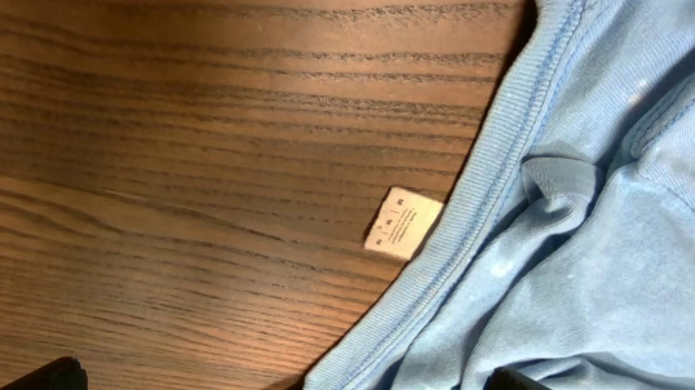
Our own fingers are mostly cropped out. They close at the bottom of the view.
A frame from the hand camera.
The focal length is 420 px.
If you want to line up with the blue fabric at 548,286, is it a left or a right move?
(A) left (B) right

(B) right

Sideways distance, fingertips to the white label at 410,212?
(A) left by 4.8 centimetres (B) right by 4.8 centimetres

(B) right by 4.8 centimetres

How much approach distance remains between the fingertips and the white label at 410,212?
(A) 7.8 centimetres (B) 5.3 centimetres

(A) 7.8 centimetres

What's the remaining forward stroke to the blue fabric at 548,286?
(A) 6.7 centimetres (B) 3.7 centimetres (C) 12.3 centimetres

(A) 6.7 centimetres

